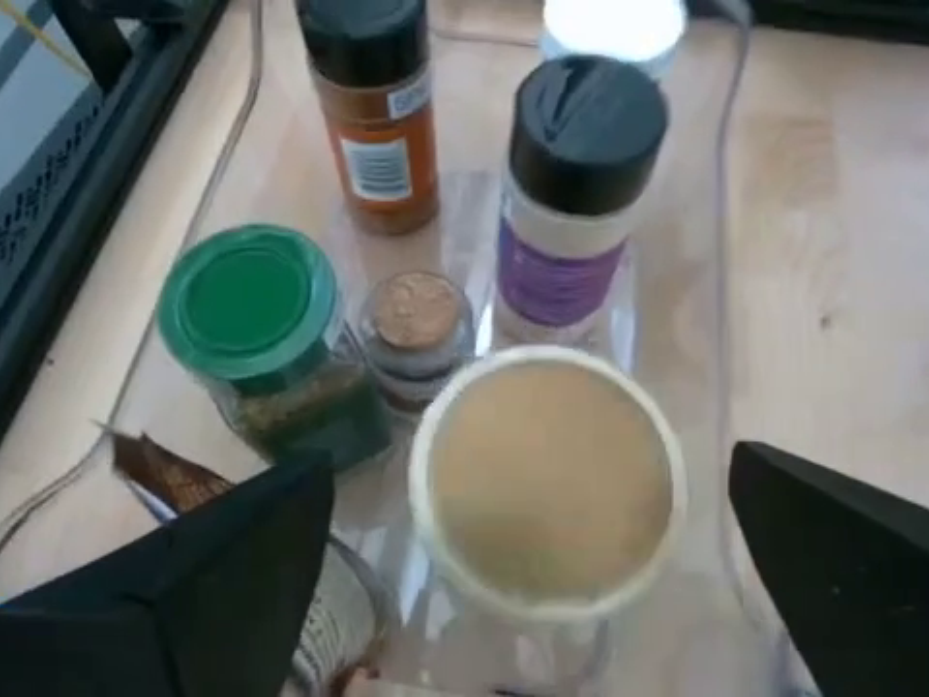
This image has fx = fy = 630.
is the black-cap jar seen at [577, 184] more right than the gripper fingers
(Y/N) Y
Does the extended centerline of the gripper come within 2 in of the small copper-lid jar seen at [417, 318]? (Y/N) Y
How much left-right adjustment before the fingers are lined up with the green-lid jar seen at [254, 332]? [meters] Left: 0.059 m
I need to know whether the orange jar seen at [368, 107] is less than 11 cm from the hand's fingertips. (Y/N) N
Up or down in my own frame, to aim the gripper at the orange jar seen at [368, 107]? Up
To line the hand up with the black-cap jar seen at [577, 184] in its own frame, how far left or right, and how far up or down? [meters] Right: 0.019 m; up: 0.041 m
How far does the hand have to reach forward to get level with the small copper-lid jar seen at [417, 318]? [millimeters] 97 mm
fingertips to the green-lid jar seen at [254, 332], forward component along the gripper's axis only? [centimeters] 3.8 cm
